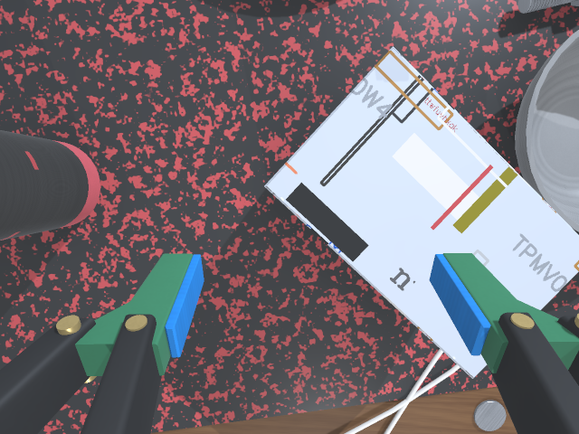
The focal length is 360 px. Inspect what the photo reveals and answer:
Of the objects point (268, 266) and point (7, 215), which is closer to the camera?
point (7, 215)

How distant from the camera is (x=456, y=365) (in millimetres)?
253

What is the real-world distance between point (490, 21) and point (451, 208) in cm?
16.1

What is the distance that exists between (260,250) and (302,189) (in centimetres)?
10.5

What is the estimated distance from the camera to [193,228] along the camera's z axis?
0.785 feet

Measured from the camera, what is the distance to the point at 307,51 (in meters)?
0.23

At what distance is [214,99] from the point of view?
232 mm

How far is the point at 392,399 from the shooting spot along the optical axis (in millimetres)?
256

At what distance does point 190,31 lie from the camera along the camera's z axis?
8.97 inches

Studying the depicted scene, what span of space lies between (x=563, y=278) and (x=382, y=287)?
3.05 inches

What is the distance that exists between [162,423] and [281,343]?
100 mm

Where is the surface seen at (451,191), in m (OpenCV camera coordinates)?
(0.067, -0.011, 0.149)

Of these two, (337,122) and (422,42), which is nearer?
(337,122)

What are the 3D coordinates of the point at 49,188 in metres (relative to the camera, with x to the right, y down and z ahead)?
(-0.120, -0.014, 0.182)

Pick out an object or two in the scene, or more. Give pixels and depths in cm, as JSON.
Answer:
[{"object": "coin", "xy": [489, 415], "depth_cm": 25.9}, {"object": "box", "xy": [422, 202], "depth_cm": 14.9}]

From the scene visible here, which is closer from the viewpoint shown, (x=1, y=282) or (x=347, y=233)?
(x=347, y=233)

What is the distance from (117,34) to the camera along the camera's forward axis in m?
0.23

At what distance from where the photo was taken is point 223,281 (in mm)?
243
